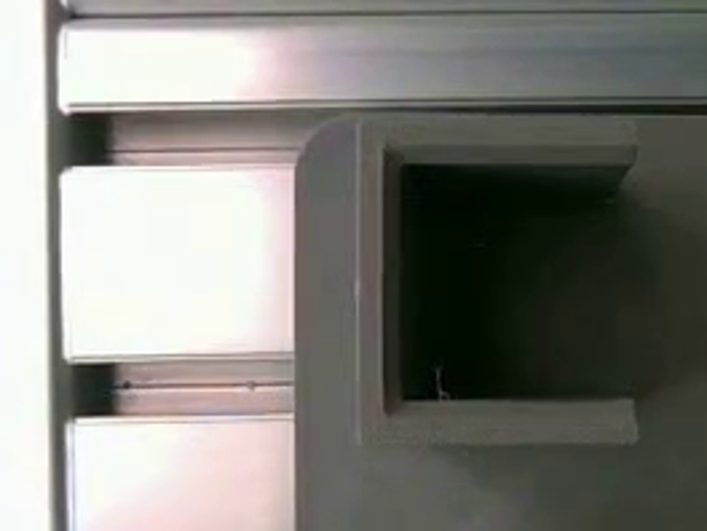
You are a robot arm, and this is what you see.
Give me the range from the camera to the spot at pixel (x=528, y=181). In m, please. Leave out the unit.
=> 0.140
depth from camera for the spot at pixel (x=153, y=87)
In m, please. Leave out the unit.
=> 0.179
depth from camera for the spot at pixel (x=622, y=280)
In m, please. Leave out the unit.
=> 0.160
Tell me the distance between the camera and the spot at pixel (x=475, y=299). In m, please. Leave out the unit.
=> 0.163
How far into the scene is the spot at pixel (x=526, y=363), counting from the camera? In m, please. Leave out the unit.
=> 0.161
